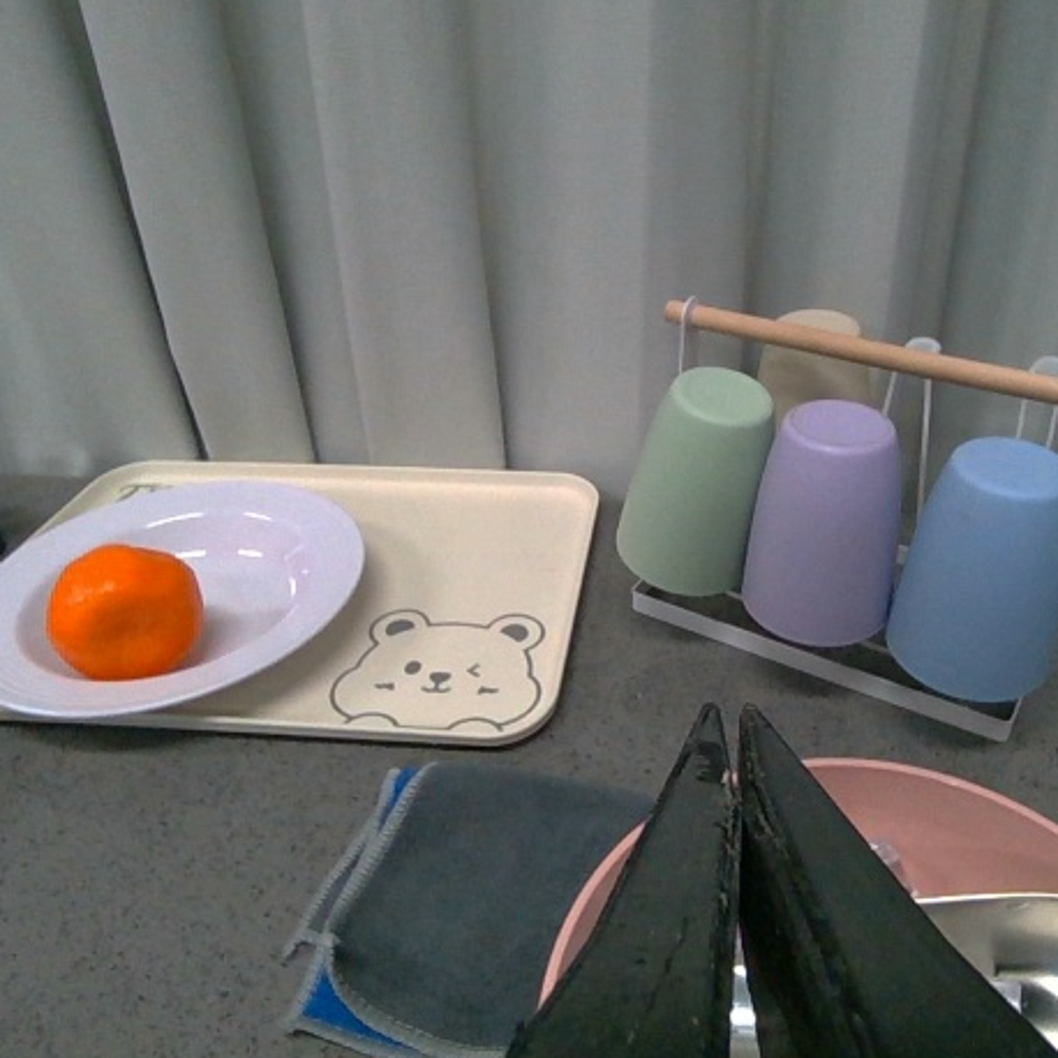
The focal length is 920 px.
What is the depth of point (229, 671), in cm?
47.7
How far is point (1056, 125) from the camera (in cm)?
54.3
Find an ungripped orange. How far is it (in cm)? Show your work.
Position in the image: (128, 601)
Opposite edges: (124, 546), (124, 677)
Size in the image = 677 - 546 = 131 px
Real size: about 7.0 cm
Distance from the camera = focal length * real size / size in the image = 920 * 7.0 / 131 = 49.2 cm
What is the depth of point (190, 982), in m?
0.37
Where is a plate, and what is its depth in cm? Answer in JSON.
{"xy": [276, 555], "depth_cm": 61.2}
